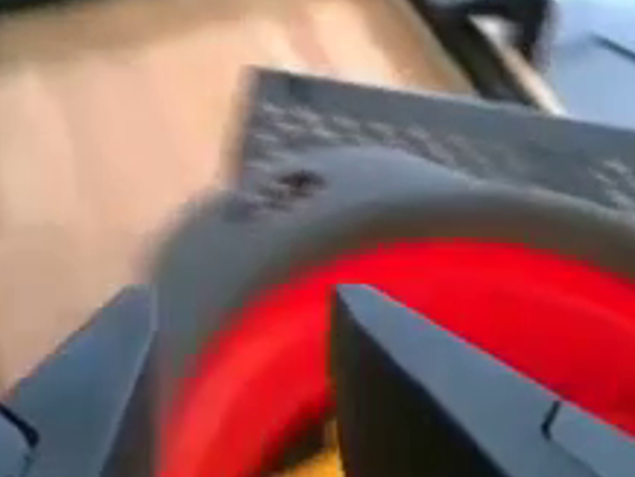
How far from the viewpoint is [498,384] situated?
83mm

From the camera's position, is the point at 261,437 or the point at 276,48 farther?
the point at 276,48

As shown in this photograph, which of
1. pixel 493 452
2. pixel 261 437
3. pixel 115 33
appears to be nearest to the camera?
pixel 493 452

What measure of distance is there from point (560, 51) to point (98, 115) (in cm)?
144.9

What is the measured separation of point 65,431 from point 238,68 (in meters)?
0.55

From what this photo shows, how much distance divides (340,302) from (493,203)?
7.41 inches

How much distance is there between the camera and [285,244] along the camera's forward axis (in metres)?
0.27

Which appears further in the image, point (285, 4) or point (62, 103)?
point (285, 4)

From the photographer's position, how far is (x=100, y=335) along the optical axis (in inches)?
3.48

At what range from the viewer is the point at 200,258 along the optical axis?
0.26m

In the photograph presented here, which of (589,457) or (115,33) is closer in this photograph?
(589,457)

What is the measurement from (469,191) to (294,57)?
0.35 metres

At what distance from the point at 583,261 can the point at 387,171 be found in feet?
0.20

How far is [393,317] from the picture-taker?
0.322 feet

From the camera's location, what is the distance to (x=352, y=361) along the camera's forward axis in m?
0.10

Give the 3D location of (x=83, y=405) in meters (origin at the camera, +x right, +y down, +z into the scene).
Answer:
(-0.018, 0.013, 0.073)

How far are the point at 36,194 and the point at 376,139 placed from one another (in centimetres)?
22.2

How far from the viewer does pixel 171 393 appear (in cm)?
24.3

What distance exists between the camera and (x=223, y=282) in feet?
0.84

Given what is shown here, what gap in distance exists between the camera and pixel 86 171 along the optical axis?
53.9 centimetres

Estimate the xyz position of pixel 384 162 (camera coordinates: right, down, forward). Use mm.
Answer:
(19, -23, 288)

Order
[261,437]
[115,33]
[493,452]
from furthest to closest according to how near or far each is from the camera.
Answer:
[115,33], [261,437], [493,452]

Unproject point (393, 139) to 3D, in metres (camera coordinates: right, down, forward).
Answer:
(0.030, -0.042, 0.401)
